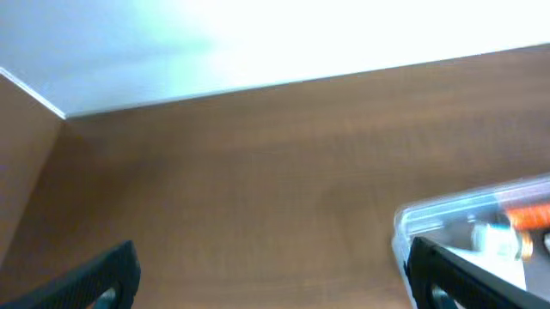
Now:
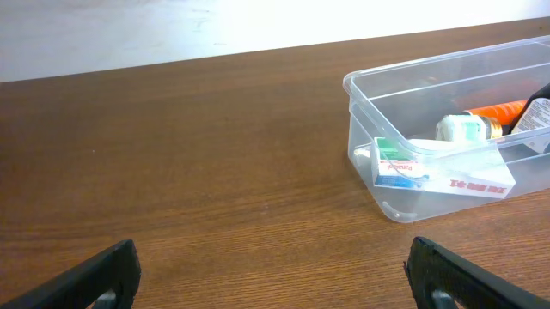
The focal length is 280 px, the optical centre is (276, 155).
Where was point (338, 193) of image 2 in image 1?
[381, 283]
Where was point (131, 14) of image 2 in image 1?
[188, 60]
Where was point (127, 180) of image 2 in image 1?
[217, 250]
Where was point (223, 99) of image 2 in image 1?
[281, 157]
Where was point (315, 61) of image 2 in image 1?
[367, 102]
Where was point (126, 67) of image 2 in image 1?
[185, 98]
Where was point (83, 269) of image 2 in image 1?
on the gripper
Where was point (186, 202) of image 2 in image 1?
[265, 278]
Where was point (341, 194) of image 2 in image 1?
[383, 284]
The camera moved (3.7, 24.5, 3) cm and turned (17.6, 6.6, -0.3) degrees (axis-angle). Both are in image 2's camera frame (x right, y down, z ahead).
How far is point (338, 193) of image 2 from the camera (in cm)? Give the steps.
Same point in image 1: (381, 283)
Lens distortion: small
With the camera's turn undone = (381, 283) rotated by (-17.6, -6.6, 0.3) degrees = (363, 400)
Shift in y = 400 − 193 = 207 px
Pixels from centre = 400 − 155 = 245 px
Depth = (focal length × move down − pixels from centre × move ahead) ÷ shift = (280 × 24.5 − 245 × 3) ÷ 207 = (6860 − 735) ÷ 207 = 6125 ÷ 207 = 29.6 cm
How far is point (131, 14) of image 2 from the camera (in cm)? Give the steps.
Same point in image 1: (188, 60)
Lens distortion: small
With the camera's turn undone = (188, 60) rotated by (-17.6, -6.6, 0.3) degrees = (157, 147)
Shift in y = 147 − 14 = 133 px
Pixels from centre = 147 − 155 = -8 px
Depth = (focal length × move down − pixels from centre × move ahead) ÷ shift = (280 × 24.5 − (-8) × 3) ÷ 133 = (6860 − (-24)) ÷ 133 = 6884 ÷ 133 = 51.8 cm
